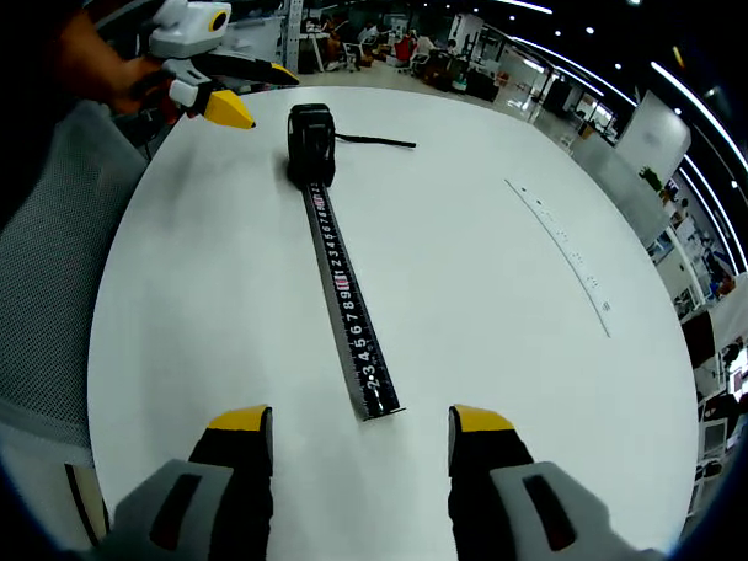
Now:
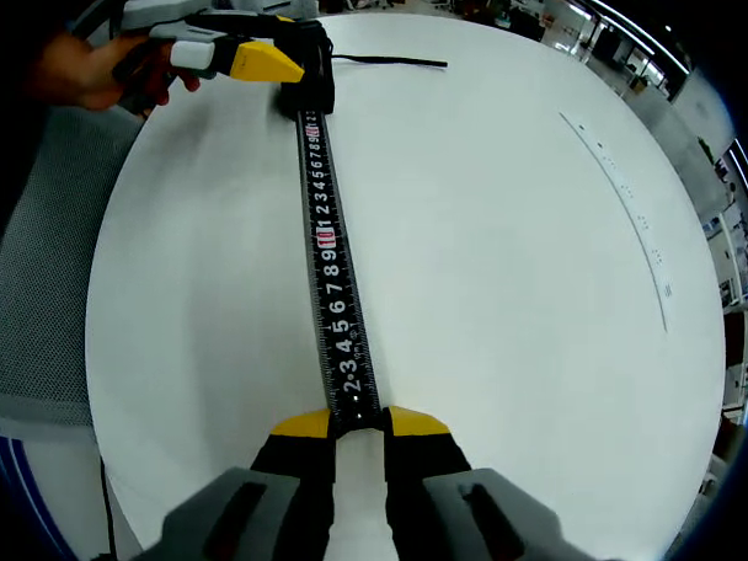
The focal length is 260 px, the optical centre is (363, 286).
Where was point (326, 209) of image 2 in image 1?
[339, 263]
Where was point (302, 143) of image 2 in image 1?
[312, 210]
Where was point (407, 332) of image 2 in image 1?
[396, 348]
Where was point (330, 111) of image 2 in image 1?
[329, 184]
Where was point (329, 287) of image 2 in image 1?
[348, 316]
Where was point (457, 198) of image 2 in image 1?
[424, 256]
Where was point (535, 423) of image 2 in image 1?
[499, 411]
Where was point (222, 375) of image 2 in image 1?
[250, 386]
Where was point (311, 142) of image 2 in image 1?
[319, 210]
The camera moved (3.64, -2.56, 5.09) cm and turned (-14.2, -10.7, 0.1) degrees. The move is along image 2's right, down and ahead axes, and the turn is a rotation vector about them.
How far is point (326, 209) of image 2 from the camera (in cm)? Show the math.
Same point in image 1: (339, 263)
Lens distortion: small
Corrected for the turn = (339, 263) rotated by (14.2, 10.7, -0.1) degrees = (388, 195)
Shift in x = 388 − 326 = 62 px
Pixels from centre = 388 − 363 = 25 px
Depth = (focal length × move right − pixels from centre × move ahead) / shift = (260 × 3.64 − 25 × 5.09) / 62 = (946.4 − 127.25) / 62 = 819.15 / 62 = 13.2 cm
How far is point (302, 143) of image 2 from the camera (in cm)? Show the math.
Same point in image 1: (312, 210)
Lens distortion: too large to triangulate
Depth ≈ 15.9 cm
